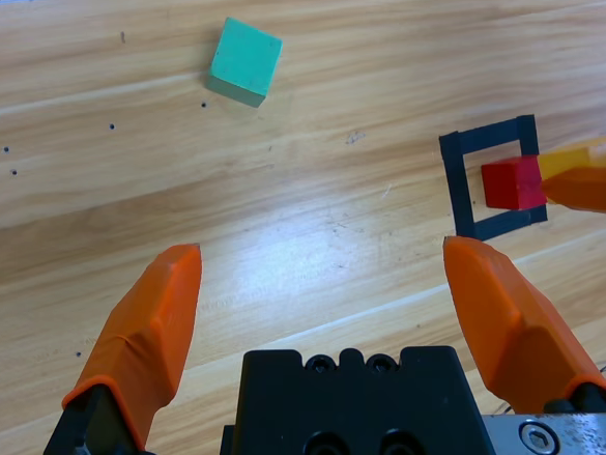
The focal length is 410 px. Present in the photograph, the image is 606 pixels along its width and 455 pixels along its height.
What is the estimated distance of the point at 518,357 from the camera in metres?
0.098

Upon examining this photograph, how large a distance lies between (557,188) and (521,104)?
0.131 m

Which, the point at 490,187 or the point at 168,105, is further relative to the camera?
the point at 490,187

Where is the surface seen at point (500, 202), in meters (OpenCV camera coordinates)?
(0.172, -0.022, 0.355)

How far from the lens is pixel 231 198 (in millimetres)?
315

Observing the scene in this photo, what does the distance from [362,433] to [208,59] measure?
296mm

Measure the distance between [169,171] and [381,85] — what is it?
185 millimetres

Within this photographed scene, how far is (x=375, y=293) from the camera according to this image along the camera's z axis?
0.354 m

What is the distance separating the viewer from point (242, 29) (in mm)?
268

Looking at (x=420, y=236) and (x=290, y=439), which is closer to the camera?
(x=290, y=439)

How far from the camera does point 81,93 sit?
0.282m

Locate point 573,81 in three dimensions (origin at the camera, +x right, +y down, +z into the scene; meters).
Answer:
(0.257, -0.139, 0.387)

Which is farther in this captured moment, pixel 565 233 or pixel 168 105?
pixel 565 233

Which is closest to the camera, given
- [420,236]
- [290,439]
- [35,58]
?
[290,439]

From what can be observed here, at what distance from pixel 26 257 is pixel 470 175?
14.27 inches

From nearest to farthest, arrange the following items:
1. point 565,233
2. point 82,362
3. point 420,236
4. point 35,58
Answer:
point 35,58, point 82,362, point 420,236, point 565,233

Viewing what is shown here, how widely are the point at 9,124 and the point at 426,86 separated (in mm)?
318

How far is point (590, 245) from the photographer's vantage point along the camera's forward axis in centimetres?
41.1

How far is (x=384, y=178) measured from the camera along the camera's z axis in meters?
0.347

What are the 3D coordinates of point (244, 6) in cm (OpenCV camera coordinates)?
(-4.4, -16.6, 30.5)

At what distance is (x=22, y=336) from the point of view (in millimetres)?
284

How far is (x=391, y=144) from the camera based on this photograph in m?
0.345

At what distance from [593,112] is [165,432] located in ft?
1.589
